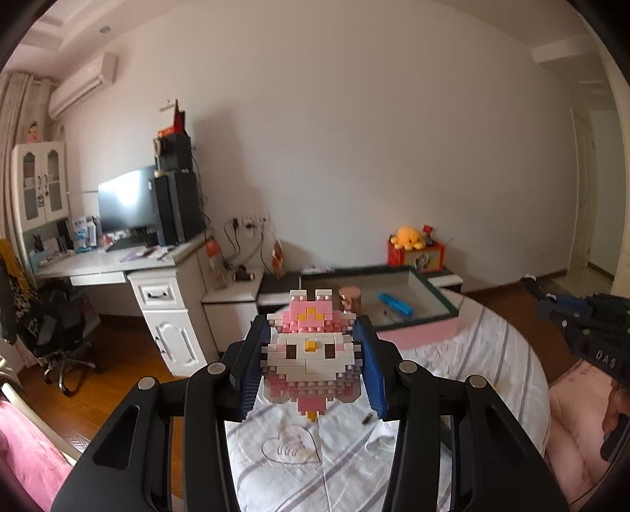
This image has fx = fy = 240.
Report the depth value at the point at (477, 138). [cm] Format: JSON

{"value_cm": 128.5}

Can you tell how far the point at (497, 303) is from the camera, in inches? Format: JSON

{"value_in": 61.0}

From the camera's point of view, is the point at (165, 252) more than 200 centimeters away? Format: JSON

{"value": false}

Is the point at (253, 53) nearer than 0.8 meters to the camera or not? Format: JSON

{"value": false}

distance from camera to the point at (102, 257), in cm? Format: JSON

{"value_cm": 107.6}

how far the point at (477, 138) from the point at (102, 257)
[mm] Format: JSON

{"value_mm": 2636}

